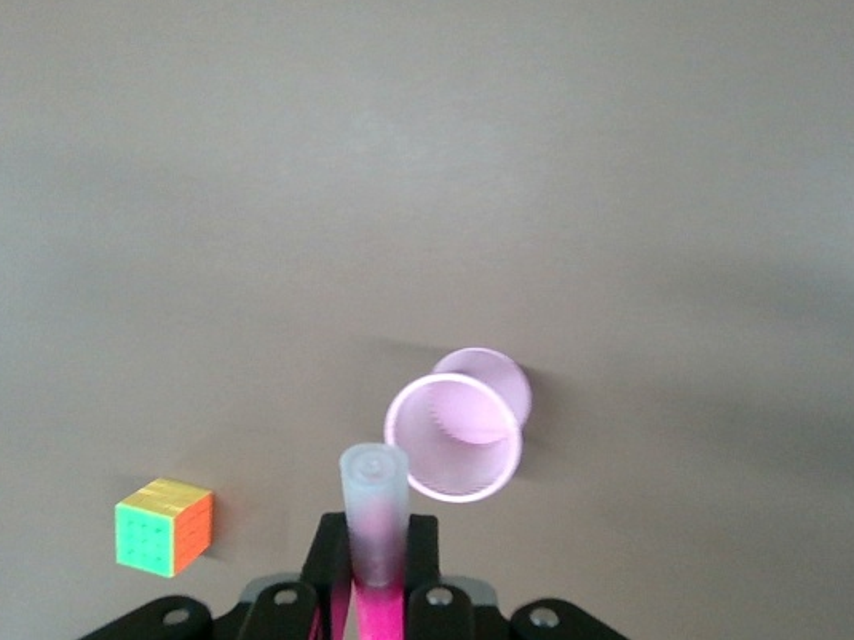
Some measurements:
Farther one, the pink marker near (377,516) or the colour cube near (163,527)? The colour cube
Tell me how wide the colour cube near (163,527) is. ~85 millimeters
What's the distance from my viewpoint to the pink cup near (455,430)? ~501 millimeters
